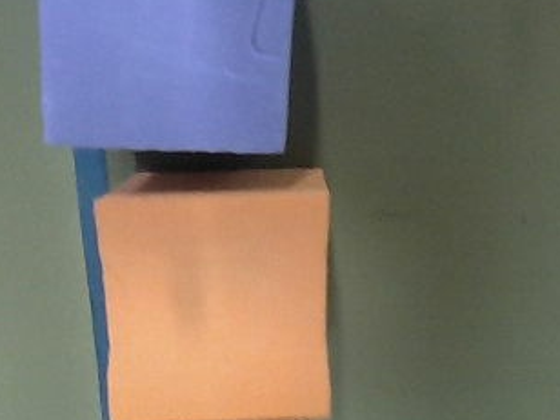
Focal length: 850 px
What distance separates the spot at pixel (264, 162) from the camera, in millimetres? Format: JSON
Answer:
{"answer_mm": 273}
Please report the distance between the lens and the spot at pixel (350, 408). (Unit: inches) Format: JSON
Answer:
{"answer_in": 11.3}
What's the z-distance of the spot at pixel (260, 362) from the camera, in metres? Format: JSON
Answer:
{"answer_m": 0.224}
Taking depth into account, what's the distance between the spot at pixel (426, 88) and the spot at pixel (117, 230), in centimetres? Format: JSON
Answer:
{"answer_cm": 10.9}
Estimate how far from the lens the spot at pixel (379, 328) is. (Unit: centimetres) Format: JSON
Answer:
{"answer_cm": 28.3}
